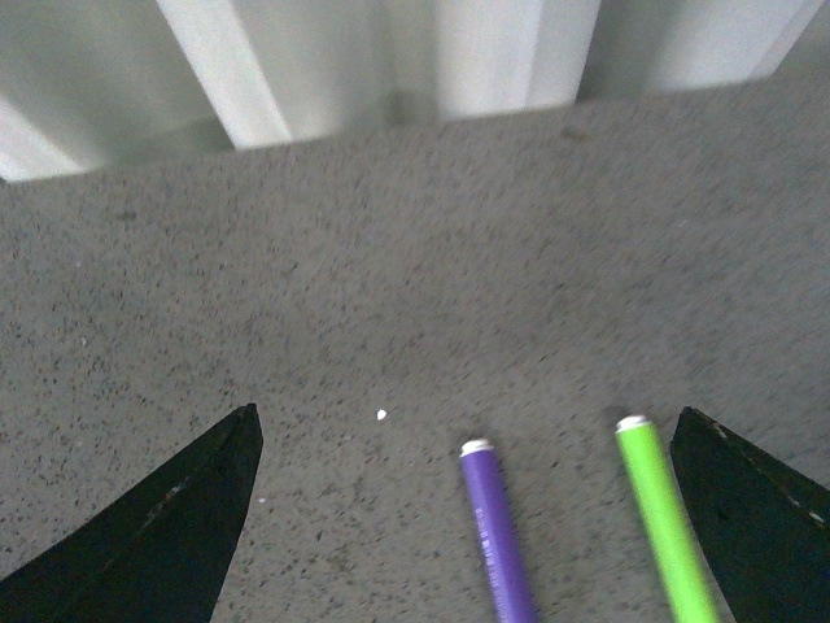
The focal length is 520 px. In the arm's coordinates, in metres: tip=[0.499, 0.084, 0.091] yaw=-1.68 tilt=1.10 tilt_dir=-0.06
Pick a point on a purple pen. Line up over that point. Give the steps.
Purple pen: at (480, 464)
Going straight down, the gripper lands at: (462, 552)
Gap right in the picture ~ 0.009 m
Gap up in the picture ~ 0.033 m
Picture right, in the arm's axes = (cos(yaw), sin(yaw)) = (cos(-1.68), sin(-1.68)) = (-0.109, -0.994)
Picture up, in the arm's axes = (-sin(yaw), cos(yaw)) = (0.994, -0.109)
Move = gap right * picture right + gap up * picture up = 0.009 * (-0.109, -0.994) + 0.033 * (0.994, -0.109) = (0.032, -0.013) m
Goal = tip + move = (0.499, 0.084) + (0.032, -0.013) = (0.531, 0.071) m
Distance to move = sqrt(0.032**2 + (-0.013)**2) = 0.035 m
Lined up before the move (within 0.02 m)? 0.035 >= 0.02, so no
